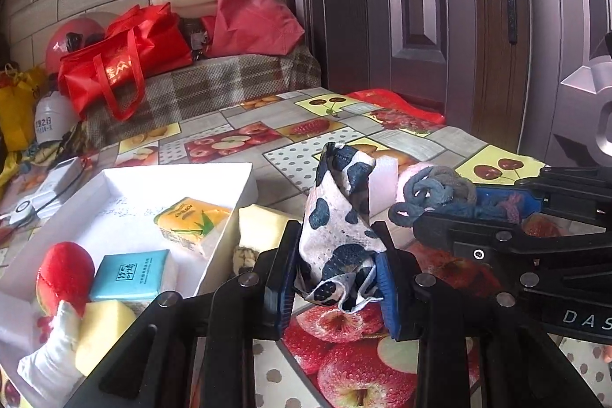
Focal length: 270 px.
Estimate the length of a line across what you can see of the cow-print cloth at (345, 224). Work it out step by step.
Physical size ≈ 6.5 cm
Opposite edges: (337, 305), (353, 147)
Apparent size = sqrt((353 - 337)^2 + (305 - 147)^2) = 159 px
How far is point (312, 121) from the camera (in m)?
0.512
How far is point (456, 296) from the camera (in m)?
0.069
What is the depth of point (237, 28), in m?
0.665
